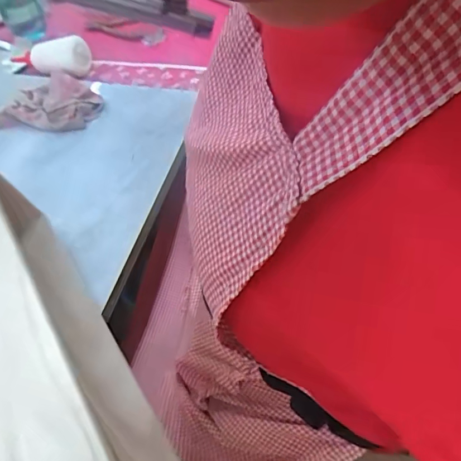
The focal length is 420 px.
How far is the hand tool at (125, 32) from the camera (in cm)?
86.2
